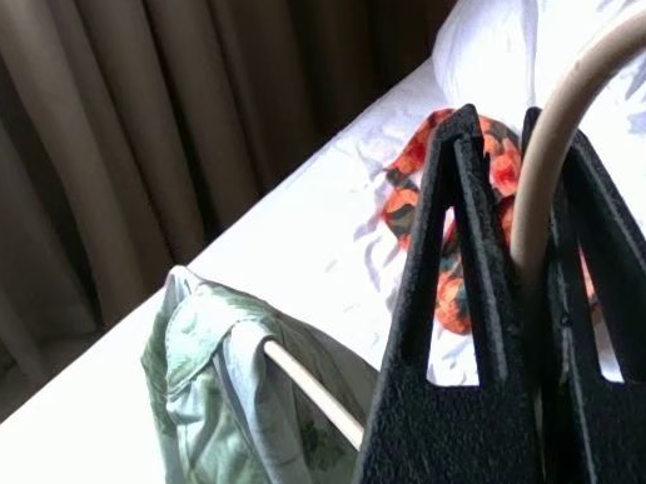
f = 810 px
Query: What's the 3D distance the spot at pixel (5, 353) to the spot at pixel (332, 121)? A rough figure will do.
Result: 1.0 m.
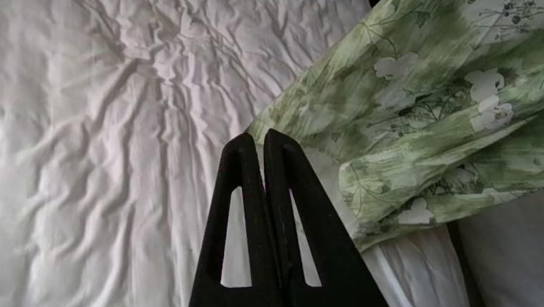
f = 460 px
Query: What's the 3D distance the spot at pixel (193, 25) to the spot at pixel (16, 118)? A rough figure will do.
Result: 0.4 m.
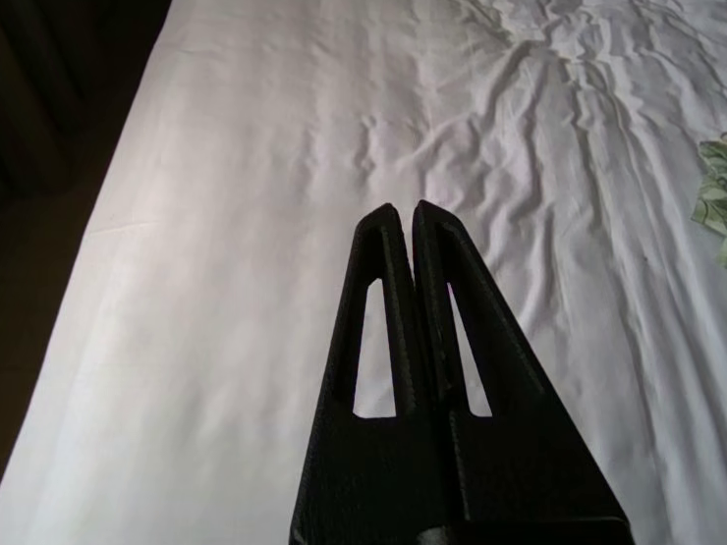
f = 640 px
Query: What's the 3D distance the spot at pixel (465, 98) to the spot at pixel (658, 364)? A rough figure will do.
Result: 0.4 m.
